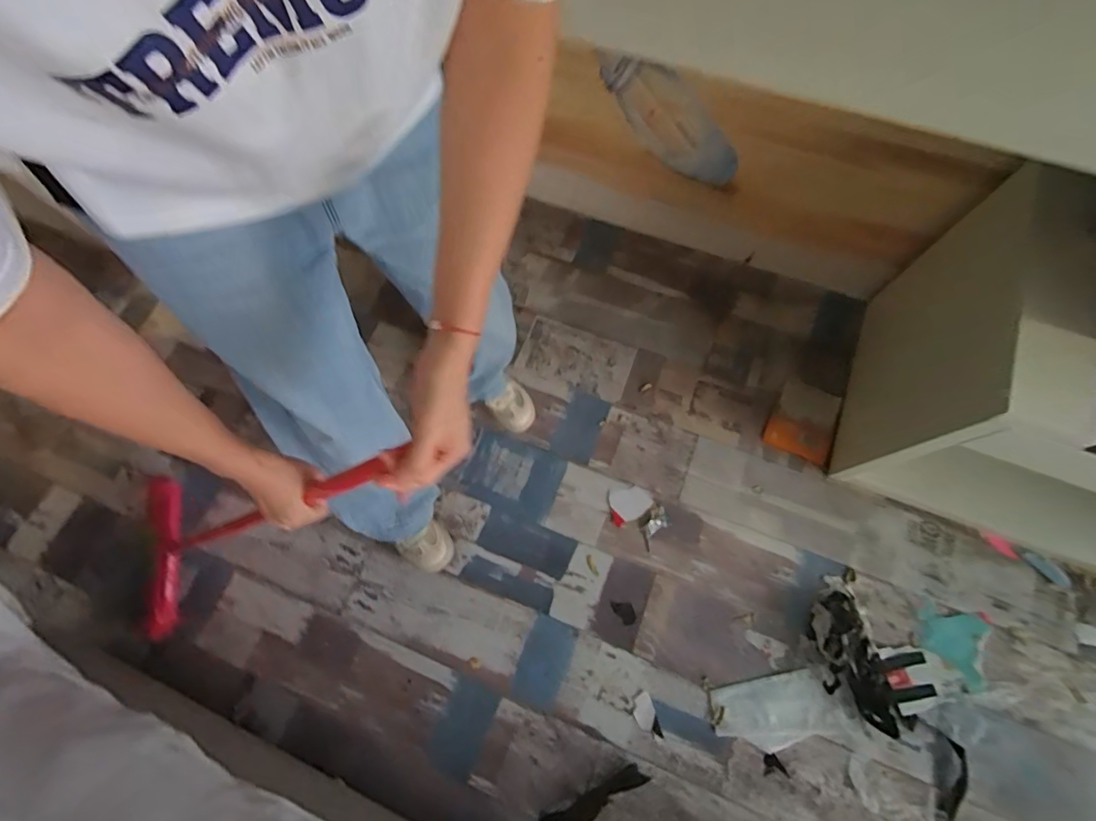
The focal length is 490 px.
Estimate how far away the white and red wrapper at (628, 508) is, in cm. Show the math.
Opposite edges: (607, 502), (655, 502)
Real size ≈ 11.2 cm
Size in pixels = 655 − 607 = 48 px
Depth = focal length × real size ÷ size in pixels = 490 × 11.2 ÷ 48 = 114.3 cm
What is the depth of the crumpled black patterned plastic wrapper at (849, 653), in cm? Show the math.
Opposite edges: (838, 575), (892, 738)
Real size ≈ 33.8 cm
Size in pixels = √((892 − 838)² + (738 − 575)²) = 172 px
Depth = focal length × real size ÷ size in pixels = 490 × 33.8 ÷ 172 = 96.3 cm
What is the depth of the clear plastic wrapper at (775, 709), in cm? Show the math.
Opposite edges: (711, 721), (846, 704)
Real size ≈ 26.6 cm
Size in pixels = √((846 − 711)² + (721 − 704)²) = 136 px
Depth = focal length × real size ÷ size in pixels = 490 × 26.6 ÷ 136 = 95.8 cm
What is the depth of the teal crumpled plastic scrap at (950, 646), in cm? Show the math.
Opposite edges: (968, 612), (968, 691)
Real size ≈ 16.0 cm
Size in pixels = 691 − 612 = 79 px
Depth = focal length × real size ÷ size in pixels = 490 × 16.0 ÷ 79 = 99.2 cm
